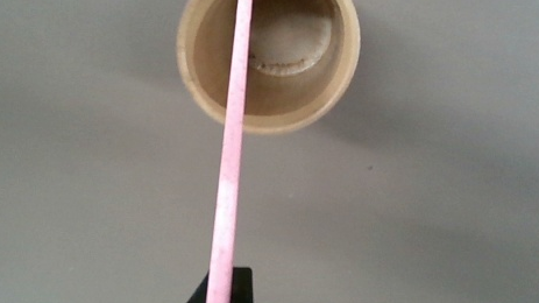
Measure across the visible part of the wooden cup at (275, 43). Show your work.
Real size ≈ 8.3 cm
Opposite edges: (177, 43), (359, 43)
Apparent size = 359 - 177 = 182 px
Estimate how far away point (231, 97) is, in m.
0.172
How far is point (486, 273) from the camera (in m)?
0.359
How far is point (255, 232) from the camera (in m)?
0.370
